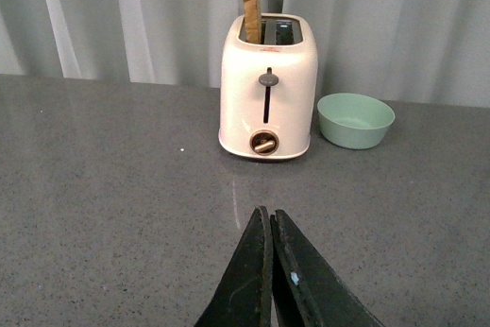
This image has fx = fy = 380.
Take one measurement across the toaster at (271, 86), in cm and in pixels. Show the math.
Physical size ≈ 12.2 cm
Opposite edges: (221, 82), (314, 90)
Apparent size = √((314 − 221)² + (90 − 82)²) = 93 px
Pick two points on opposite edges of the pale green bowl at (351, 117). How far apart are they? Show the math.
Physical size ≈ 11.1 cm
Opposite edges: (320, 121), (393, 121)
Apparent size = 393 − 320 = 73 px
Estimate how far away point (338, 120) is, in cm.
66.0
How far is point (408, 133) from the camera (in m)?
0.64
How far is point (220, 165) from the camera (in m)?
0.54
